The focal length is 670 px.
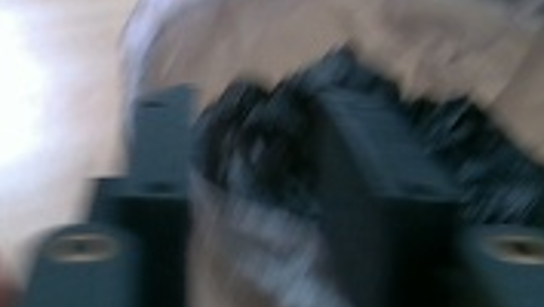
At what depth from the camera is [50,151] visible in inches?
14.78

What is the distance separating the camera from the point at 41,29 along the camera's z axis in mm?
478

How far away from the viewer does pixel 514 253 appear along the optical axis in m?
0.076

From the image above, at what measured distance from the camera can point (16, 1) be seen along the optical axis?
0.504 metres

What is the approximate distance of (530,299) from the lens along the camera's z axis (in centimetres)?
6.7

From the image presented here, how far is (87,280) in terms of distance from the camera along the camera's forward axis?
0.063 metres

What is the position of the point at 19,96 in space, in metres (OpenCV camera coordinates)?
(-0.161, -0.036, 0.410)

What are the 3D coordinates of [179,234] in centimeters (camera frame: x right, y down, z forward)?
(-1.1, 0.9, 7.6)

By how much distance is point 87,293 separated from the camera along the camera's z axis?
62 mm

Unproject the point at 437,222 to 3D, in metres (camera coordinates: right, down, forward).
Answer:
(0.019, 0.008, 0.081)

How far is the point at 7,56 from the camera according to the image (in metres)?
0.441

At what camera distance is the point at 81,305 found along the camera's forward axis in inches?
2.38
